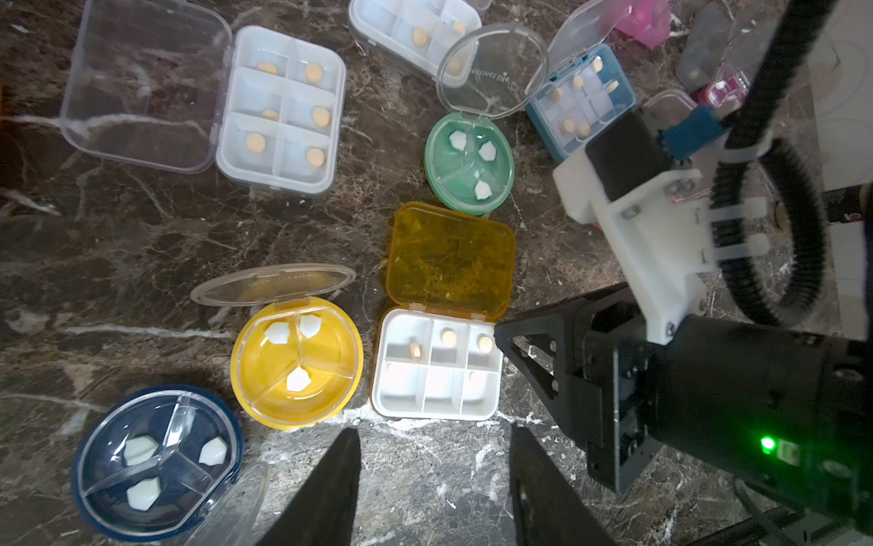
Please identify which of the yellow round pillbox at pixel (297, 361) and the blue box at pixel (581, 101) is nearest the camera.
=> yellow round pillbox
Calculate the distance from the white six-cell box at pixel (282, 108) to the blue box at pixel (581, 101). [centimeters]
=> 25.8
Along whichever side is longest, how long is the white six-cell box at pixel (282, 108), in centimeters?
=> 9.5
